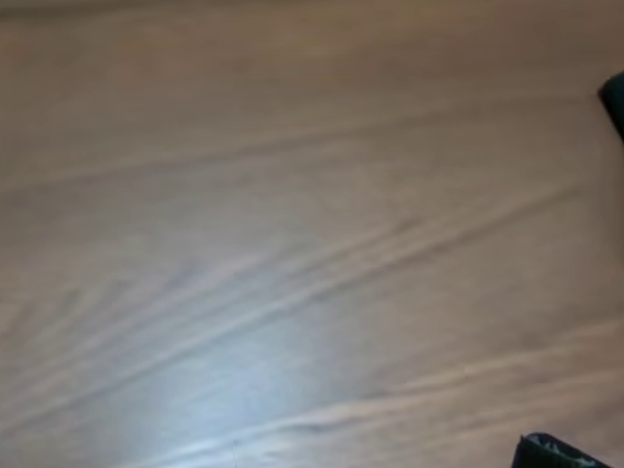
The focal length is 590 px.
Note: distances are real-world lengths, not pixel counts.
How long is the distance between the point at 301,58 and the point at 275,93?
0.159 feet

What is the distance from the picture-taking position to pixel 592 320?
0.495 meters

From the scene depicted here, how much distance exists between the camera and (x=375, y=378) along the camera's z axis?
422mm

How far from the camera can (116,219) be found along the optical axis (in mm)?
417

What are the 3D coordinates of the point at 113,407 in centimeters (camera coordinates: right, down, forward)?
(-12.8, 11.2, 36.2)

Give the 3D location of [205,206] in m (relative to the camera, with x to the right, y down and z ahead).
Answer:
(-0.082, -0.021, 0.442)

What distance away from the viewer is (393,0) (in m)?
0.597

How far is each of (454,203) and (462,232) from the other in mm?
27

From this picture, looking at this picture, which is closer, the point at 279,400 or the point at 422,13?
the point at 279,400

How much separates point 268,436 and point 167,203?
18.3cm

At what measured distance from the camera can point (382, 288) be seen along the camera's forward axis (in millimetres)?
454

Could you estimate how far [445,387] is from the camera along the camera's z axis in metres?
0.434

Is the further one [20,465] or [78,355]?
[78,355]

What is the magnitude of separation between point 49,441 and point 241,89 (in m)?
0.314

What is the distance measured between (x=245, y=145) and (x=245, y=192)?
44 millimetres

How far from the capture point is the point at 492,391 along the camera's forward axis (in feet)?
1.456

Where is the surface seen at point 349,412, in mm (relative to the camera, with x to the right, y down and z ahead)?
(25, 123, 406)

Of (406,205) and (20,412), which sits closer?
(20,412)

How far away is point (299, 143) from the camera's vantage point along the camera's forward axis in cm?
49.1

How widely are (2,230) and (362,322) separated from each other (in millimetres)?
267

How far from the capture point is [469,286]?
1.564ft

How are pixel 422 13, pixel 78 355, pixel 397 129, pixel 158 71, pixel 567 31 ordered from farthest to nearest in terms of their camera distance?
pixel 567 31
pixel 422 13
pixel 397 129
pixel 158 71
pixel 78 355

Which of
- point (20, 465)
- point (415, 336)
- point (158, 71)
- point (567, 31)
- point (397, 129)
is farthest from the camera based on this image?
point (567, 31)
